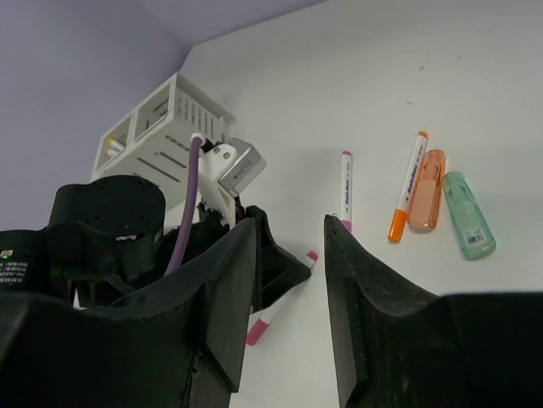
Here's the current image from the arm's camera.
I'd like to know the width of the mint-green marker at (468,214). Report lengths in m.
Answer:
~0.025 meters.
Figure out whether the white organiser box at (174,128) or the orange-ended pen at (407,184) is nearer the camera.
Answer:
The orange-ended pen.
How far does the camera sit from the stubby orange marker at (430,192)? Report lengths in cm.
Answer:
~36.3 centimeters.
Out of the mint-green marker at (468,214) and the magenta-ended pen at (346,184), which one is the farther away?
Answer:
The magenta-ended pen.
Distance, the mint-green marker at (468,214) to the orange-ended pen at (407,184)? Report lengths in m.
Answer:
~0.075 meters.
